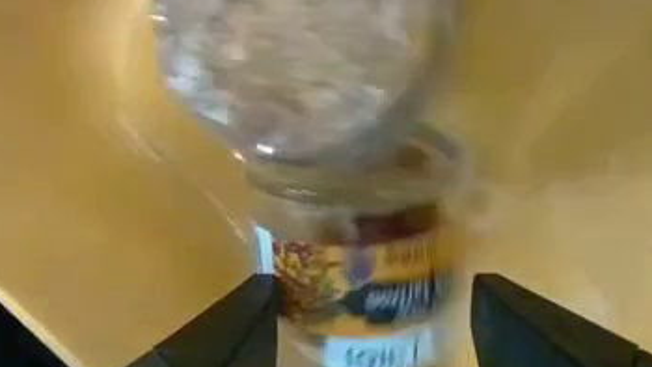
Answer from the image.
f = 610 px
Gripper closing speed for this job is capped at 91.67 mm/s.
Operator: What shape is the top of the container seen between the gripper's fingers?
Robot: Round
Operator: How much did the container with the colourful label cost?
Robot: I can't tell its price from the photo.
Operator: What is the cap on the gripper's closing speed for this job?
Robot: The closing speed is capped at 91.67 mm/s.
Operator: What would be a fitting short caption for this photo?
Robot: Blurry labelled jar between gripper fingers
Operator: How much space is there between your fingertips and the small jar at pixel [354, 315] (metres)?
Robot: Distance is 0.005 meters.
